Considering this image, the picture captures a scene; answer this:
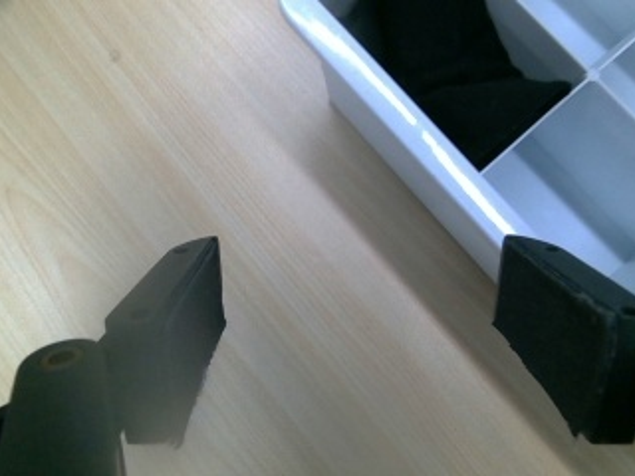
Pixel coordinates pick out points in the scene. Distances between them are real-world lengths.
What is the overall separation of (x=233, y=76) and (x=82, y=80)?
74 millimetres

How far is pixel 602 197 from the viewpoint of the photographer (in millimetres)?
177

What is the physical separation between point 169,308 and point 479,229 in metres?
0.080

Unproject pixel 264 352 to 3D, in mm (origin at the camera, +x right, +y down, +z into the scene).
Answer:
(-24, 52, 195)

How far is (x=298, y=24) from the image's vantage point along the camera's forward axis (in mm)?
118

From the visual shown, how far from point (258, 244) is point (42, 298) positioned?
4.18 inches

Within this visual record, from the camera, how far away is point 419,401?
0.621 ft

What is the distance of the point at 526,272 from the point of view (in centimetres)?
8.6

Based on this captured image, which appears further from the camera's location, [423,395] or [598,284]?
[423,395]

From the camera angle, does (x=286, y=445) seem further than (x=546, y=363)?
Yes

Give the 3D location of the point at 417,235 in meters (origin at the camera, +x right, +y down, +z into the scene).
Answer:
(0.045, -0.001, 0.193)

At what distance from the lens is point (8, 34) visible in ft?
0.696

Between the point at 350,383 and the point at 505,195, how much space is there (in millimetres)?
108

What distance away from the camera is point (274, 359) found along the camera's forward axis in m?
0.195

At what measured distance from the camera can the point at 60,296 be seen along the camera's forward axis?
203 mm

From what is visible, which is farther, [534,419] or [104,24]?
[104,24]

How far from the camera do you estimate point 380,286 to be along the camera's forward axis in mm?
193

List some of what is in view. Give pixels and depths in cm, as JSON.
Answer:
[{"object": "white compartment tray", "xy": [397, 123], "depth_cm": 11.5}]
